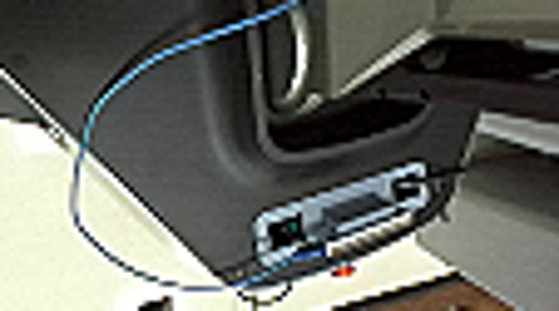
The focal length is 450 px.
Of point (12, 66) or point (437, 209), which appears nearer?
point (12, 66)

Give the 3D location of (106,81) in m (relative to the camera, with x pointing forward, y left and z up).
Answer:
(0.343, 0.138, 0.059)

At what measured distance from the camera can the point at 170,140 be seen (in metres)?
0.375

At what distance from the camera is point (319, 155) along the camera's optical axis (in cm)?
42.6

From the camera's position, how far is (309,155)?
41.8 centimetres

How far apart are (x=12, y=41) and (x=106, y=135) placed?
98 mm

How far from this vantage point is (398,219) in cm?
50.3

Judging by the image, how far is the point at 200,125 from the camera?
1.262 feet

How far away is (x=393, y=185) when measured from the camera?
52.6 cm

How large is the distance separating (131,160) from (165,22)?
118mm

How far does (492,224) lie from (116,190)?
0.865 metres

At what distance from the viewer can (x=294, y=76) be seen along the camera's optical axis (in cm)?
34.4

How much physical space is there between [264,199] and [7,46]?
0.253 meters

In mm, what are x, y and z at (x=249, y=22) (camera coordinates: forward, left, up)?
(328, 22, 99)

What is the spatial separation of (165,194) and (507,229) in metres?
0.819

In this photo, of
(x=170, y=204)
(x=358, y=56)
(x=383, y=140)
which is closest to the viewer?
(x=358, y=56)

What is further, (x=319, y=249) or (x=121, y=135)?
(x=319, y=249)

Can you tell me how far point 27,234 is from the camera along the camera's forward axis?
650 millimetres

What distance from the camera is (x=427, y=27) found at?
0.876 feet

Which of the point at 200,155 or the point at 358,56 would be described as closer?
the point at 358,56

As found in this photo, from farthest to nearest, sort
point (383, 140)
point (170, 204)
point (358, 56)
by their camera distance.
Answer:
point (383, 140) > point (170, 204) > point (358, 56)

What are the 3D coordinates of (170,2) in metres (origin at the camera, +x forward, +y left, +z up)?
(0.355, 0.089, 0.126)

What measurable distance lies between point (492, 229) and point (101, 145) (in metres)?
0.894
